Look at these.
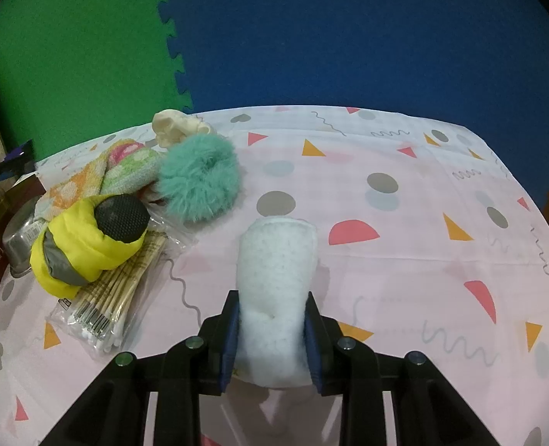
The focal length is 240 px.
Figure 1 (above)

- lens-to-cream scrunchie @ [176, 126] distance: 0.192m
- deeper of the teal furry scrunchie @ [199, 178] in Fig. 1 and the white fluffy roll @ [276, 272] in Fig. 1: The teal furry scrunchie
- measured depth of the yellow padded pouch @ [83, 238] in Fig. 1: 0.104m
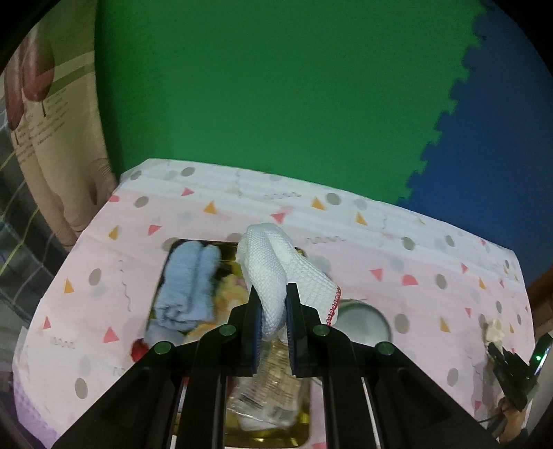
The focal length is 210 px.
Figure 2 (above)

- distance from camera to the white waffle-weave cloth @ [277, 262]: 0.135m
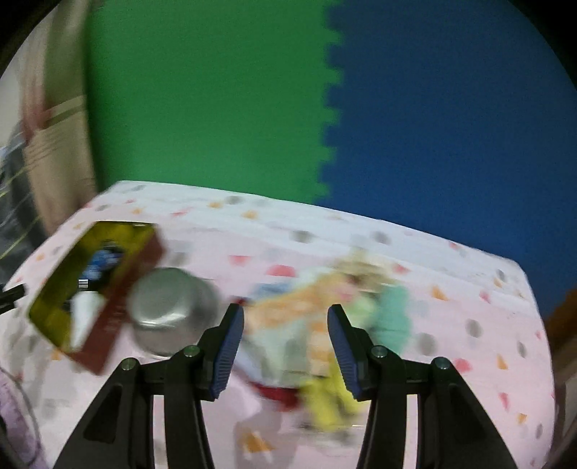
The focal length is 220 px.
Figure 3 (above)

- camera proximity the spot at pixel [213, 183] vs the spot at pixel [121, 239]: The spot at pixel [121, 239]
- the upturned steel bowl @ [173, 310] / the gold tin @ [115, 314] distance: 0.092m
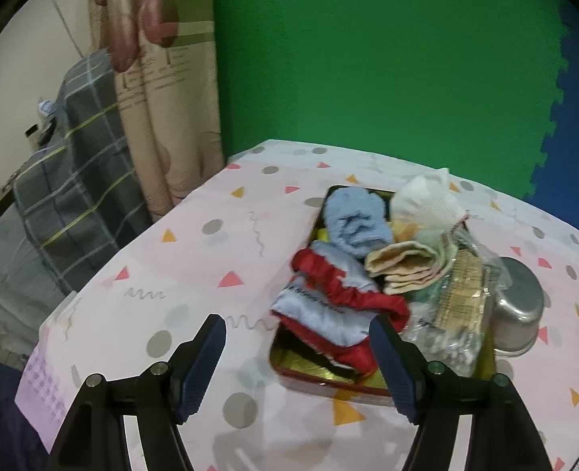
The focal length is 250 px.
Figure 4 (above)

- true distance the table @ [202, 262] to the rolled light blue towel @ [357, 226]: 0.187m
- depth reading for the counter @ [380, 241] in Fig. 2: 0.346m
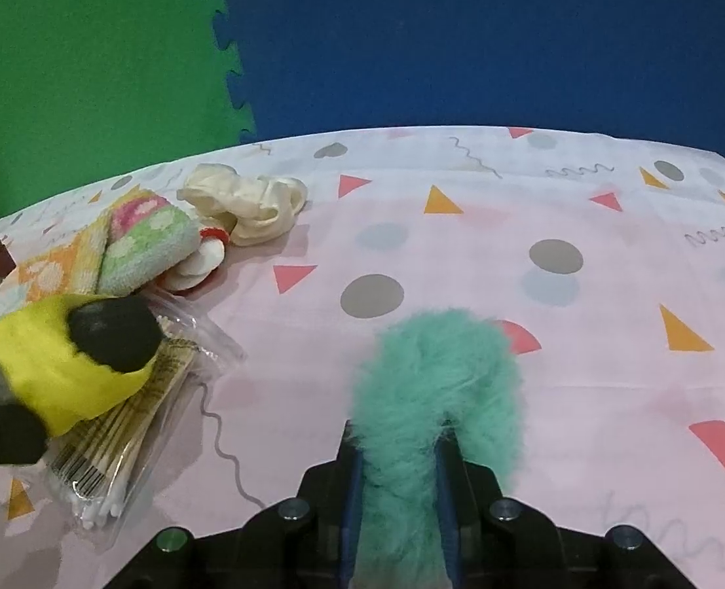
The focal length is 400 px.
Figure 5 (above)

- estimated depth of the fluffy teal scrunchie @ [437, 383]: 0.113m
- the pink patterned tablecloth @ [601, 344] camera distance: 0.154m
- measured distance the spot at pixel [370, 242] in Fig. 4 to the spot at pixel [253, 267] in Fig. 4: 0.133m
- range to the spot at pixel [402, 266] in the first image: 0.140m
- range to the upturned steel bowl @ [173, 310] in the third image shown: 0.202m
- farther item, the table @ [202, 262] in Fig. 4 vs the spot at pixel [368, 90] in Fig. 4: The spot at pixel [368, 90] in Fig. 4
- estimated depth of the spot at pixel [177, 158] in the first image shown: 0.169m
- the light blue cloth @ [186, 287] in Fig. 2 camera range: 0.192m
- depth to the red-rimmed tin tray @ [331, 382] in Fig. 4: 0.140m
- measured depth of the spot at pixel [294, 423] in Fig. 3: 0.159m
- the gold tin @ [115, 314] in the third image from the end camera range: 0.203m
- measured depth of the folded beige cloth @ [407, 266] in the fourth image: 0.180m
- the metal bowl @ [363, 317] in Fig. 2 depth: 0.220m
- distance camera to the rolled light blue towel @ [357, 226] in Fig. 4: 0.214m
